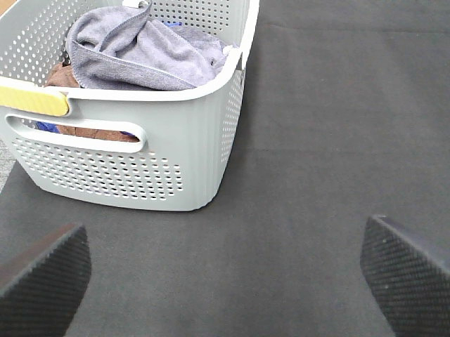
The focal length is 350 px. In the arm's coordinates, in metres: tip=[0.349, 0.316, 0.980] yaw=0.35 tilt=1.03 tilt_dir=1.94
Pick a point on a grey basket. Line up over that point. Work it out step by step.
Grey basket: at (176, 161)
Where the gripper would land: below the image
Offset right in the image ≈ -0.043 m
Offset up in the image ≈ 0.141 m
Image right, in the arm's axes = (cos(yaw), sin(yaw)) = (cos(0.35), sin(0.35)) = (0.939, 0.343)
Image up, in the arm's axes = (-sin(yaw), cos(yaw)) = (-0.343, 0.939)
Move = offset right * image right + offset up * image up = -0.043 * (0.939, 0.343) + 0.141 * (-0.343, 0.939) = (-0.089, 0.118) m
Goal = tip + move = (0.349, 0.316) + (-0.089, 0.118) = (0.260, 0.434) m
Length of the move = sqrt((-0.089)^2 + 0.118^2) = 0.148 m
Lined up to begin with (within 0.02 m)? 0.148 >= 0.02, so no
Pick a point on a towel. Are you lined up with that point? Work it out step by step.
Towel: at (141, 53)
Where the gripper would land: below the image
Offset right in the image ≈ -0.120 m
Offset up in the image ≈ 0.386 m
Image right, in the arm's axes = (cos(yaw), sin(yaw)) = (cos(0.35), sin(0.35)) = (0.939, 0.343)
Image up, in the arm's axes = (-sin(yaw), cos(yaw)) = (-0.343, 0.939)
Move = offset right * image right + offset up * image up = -0.120 * (0.939, 0.343) + 0.386 * (-0.343, 0.939) = (-0.245, 0.321) m
Goal = tip + move = (0.349, 0.316) + (-0.245, 0.321) = (0.104, 0.637) m
Length of the move = sqrt((-0.245)^2 + 0.321^2) = 0.404 m
Lined up (within 0.02 m)? 0.404 >= 0.02, so no
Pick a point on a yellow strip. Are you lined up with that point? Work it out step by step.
Yellow strip: at (31, 100)
Where the gripper would land: below the image
Offset right in the image ≈ -0.140 m
Offset up in the image ≈ 0.141 m
Image right, in the arm's axes = (cos(yaw), sin(yaw)) = (cos(0.35), sin(0.35)) = (0.939, 0.343)
Image up, in the arm's axes = (-sin(yaw), cos(yaw)) = (-0.343, 0.939)
Move = offset right * image right + offset up * image up = -0.140 * (0.939, 0.343) + 0.141 * (-0.343, 0.939) = (-0.180, 0.084) m
Goal = tip + move = (0.349, 0.316) + (-0.180, 0.084) = (0.169, 0.400) m
Length of the move = sqrt((-0.180)^2 + 0.084^2) = 0.199 m
Lined up (within 0.02 m)? 0.199 >= 0.02, so no
